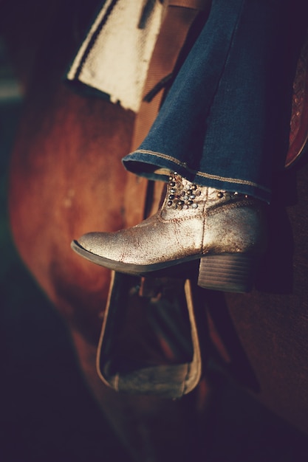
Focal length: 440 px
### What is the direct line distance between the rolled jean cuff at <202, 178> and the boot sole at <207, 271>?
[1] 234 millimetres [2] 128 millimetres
[2] 128 millimetres

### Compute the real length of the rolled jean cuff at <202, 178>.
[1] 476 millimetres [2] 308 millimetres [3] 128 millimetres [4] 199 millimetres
[4] 199 millimetres

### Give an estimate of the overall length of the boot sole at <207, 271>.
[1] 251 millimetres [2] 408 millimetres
[1] 251 millimetres

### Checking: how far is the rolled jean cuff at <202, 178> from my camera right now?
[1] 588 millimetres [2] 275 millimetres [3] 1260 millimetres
[1] 588 millimetres

